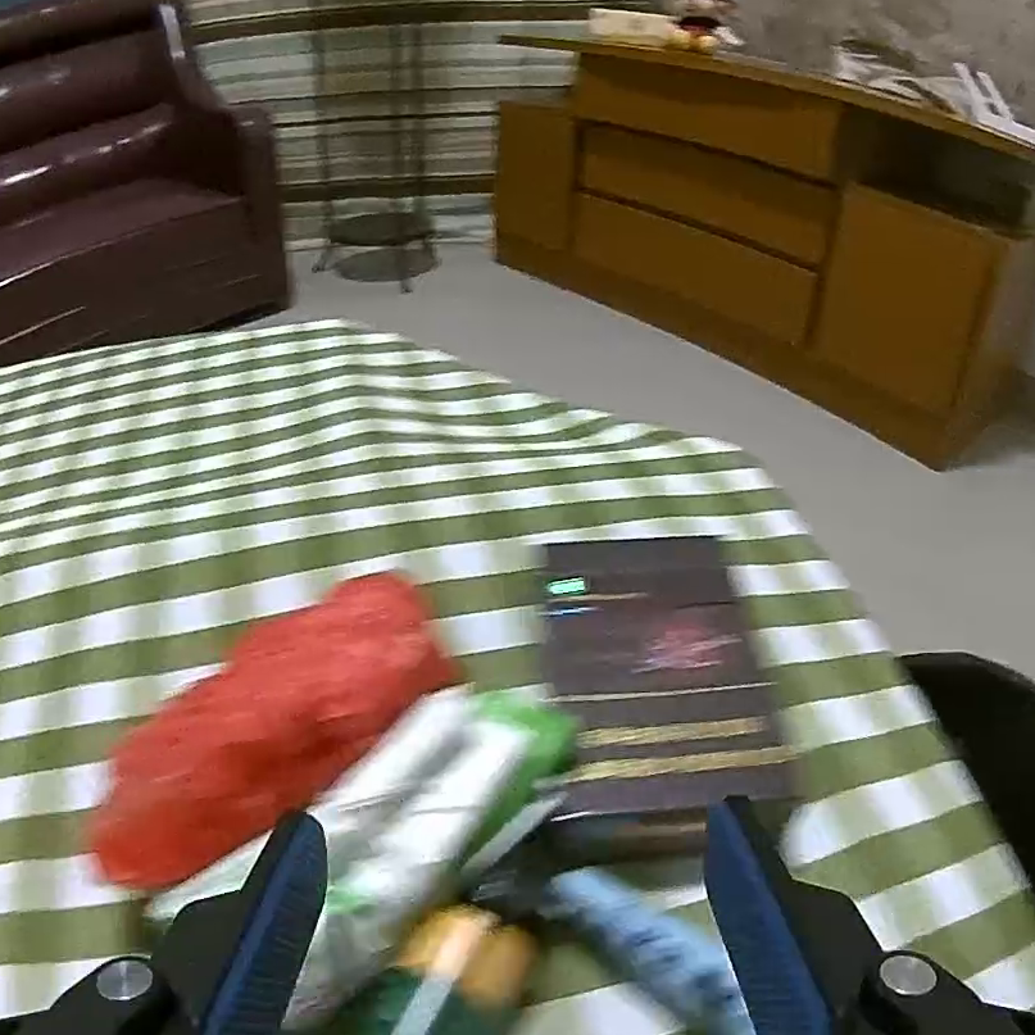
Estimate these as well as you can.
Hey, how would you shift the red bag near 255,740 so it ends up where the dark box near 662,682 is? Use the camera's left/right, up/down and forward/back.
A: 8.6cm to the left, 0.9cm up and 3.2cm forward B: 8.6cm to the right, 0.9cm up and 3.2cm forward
B
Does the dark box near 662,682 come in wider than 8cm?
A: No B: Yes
A
